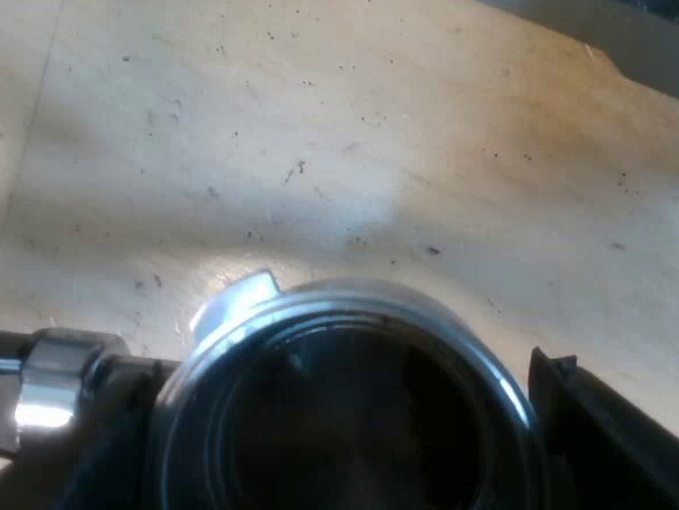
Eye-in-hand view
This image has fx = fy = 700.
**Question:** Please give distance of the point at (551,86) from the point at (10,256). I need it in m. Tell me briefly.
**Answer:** roughly 0.196 m

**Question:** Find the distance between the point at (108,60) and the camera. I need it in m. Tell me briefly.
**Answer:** Roughly 0.244 m.

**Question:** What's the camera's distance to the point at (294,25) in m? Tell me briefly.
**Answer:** Around 0.232 m.

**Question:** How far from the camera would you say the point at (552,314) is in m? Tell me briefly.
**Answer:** It's 0.229 m away.

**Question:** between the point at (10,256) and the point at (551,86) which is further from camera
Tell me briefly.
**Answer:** Probably the point at (10,256).

